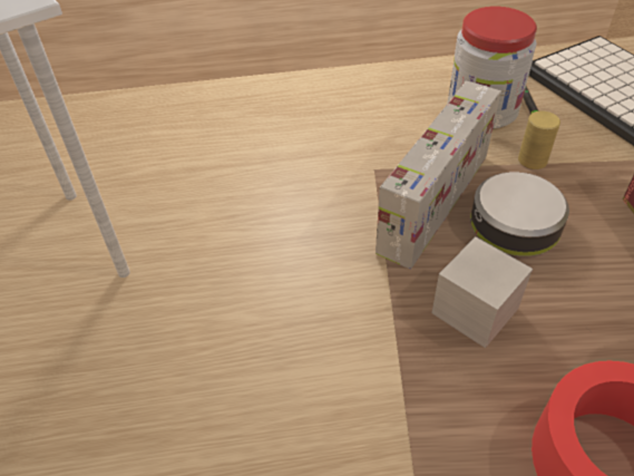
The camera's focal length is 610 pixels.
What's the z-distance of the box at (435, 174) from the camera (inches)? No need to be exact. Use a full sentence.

The camera is separated from the box at (435, 174) by 20in.

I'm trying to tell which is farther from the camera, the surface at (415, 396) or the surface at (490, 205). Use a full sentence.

As for the surface at (415, 396) and the surface at (490, 205), the farther away is the surface at (490, 205).

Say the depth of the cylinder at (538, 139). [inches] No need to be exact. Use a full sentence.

The picture puts the cylinder at (538, 139) at a depth of 24in.

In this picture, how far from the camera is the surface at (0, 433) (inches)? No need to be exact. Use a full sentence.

The range from the camera to the surface at (0, 433) is 18in.

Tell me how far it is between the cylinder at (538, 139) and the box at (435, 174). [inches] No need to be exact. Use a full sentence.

The cylinder at (538, 139) and the box at (435, 174) are 7in apart.

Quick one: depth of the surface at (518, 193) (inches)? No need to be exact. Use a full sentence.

By my estimate, the surface at (518, 193) is 23in from the camera.

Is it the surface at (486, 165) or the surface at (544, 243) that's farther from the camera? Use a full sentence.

Of the two, the surface at (486, 165) and the surface at (544, 243), the farther is the surface at (486, 165).

